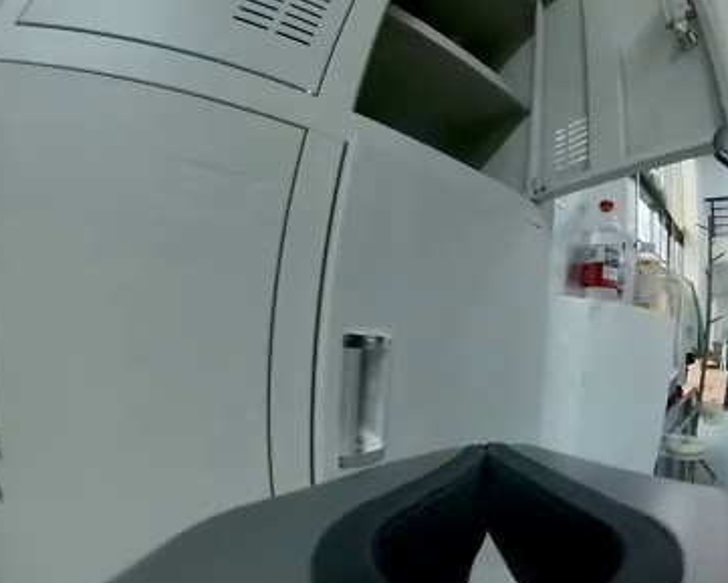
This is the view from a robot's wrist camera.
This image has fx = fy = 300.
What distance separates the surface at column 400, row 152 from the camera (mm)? 256 millimeters
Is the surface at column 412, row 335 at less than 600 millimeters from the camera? Yes
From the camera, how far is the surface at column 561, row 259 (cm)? 49.7 centimeters
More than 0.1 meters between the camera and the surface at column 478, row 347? Yes
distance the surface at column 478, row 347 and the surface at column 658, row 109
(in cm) 37.7 centimeters
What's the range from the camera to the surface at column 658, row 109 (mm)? 225 millimeters
